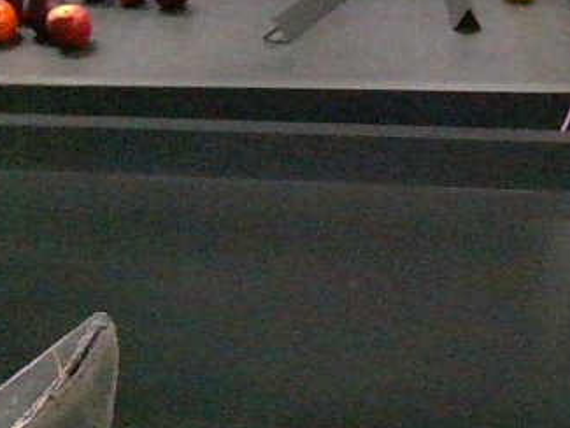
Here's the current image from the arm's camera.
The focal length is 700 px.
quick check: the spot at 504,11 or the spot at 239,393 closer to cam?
the spot at 239,393

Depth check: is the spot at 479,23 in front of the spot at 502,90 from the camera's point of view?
no

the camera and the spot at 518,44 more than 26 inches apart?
yes

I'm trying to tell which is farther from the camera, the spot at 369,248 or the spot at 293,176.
the spot at 293,176

